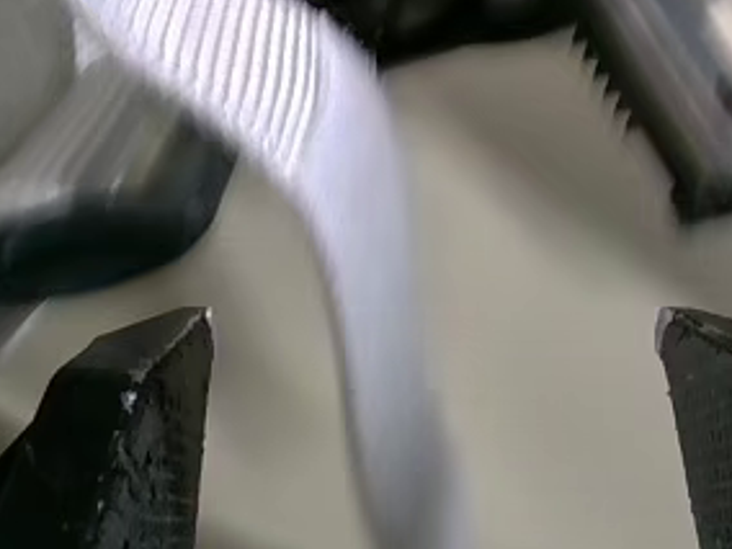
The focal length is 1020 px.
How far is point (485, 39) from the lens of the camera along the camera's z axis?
0.474 feet

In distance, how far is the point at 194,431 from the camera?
0.338 feet

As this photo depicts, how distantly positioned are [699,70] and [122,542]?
0.252 feet

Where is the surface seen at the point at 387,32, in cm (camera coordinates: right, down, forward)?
(0.3, -3.1, 13.1)

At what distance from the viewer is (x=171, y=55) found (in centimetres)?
7.1

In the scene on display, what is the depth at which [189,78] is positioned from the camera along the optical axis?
70 mm

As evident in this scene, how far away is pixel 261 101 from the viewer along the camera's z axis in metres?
0.073

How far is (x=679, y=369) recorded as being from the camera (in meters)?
0.108

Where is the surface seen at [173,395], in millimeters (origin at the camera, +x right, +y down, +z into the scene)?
(-17, 11, 89)

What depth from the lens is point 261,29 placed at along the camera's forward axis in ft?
0.251

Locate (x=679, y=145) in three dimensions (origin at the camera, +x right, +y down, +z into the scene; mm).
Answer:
(33, -14, 108)

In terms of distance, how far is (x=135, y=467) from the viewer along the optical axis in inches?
2.88

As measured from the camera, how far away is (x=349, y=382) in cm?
8.1
